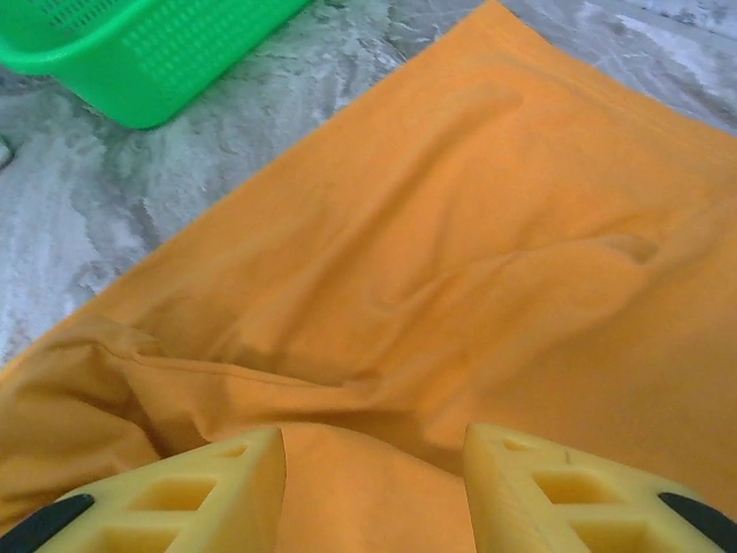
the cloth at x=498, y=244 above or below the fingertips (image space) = above
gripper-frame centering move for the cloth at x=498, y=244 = right 2.9 inches, down 0.9 inches
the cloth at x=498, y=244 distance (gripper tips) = 7.6 inches
